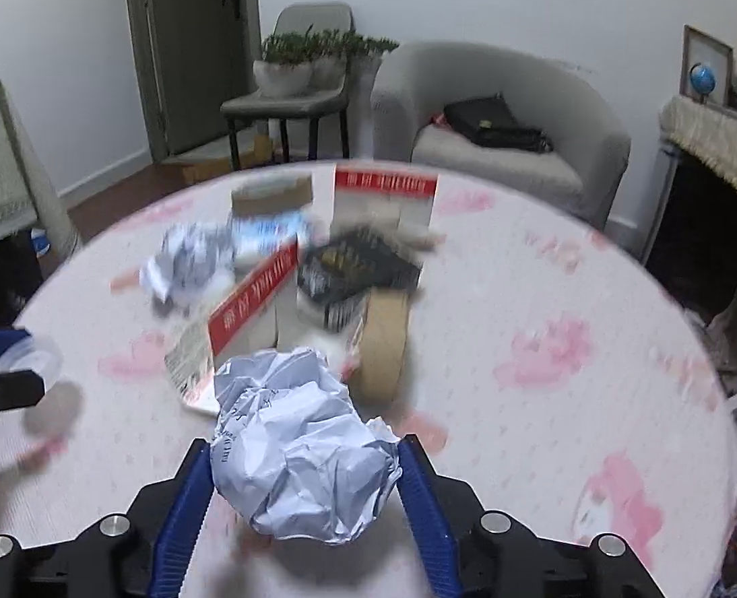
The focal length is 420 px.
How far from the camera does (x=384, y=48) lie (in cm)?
132.2

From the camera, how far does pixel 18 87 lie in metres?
1.213

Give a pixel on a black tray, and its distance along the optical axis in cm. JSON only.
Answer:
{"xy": [353, 273], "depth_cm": 22.5}

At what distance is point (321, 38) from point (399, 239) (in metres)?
1.370

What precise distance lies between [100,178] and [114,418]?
7.565ft

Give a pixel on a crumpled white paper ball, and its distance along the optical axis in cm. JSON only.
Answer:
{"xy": [306, 448], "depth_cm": 9.9}

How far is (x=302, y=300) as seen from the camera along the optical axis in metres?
0.213

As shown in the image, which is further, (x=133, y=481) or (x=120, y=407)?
(x=120, y=407)

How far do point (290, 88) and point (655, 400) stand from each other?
4.911 ft

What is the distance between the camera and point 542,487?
146 mm

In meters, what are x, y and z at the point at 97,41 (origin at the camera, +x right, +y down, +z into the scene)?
(-1.346, -1.434, 1.527)

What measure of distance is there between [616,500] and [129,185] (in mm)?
2364

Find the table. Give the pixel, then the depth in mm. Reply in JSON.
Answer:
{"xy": [541, 421], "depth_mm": 174}

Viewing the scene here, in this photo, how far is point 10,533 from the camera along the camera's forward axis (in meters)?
0.101

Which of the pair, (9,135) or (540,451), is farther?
(9,135)

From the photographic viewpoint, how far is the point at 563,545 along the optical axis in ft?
0.234

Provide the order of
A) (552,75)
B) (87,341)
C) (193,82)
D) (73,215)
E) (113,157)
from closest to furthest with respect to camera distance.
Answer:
(87,341) → (552,75) → (73,215) → (113,157) → (193,82)

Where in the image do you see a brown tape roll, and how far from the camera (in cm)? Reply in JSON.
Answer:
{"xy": [383, 347], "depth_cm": 16.4}

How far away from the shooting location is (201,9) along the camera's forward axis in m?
2.028

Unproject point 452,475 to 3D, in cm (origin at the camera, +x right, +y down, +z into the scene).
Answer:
(3.5, 6.9, 15.2)

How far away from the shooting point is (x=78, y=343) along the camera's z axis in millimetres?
199

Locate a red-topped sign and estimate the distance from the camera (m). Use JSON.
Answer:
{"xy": [387, 196], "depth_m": 0.304}
